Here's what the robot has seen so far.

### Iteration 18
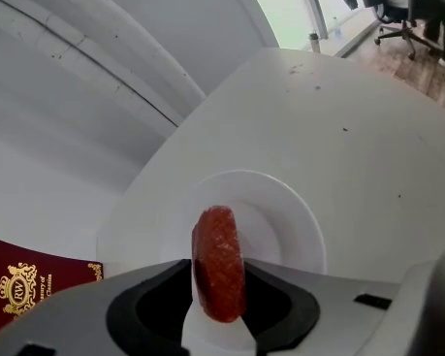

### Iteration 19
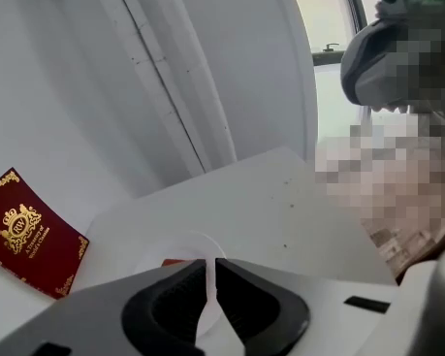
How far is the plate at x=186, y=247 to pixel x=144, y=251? Approximately 9.1 centimetres.
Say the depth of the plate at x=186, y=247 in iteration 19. 20.1 centimetres or so.
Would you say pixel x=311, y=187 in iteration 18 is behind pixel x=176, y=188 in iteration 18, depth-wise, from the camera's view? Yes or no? no
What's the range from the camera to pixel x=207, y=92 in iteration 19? Close to 53.1 centimetres.
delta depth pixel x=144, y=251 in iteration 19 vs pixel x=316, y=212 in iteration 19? Depth difference is 3.5 centimetres.
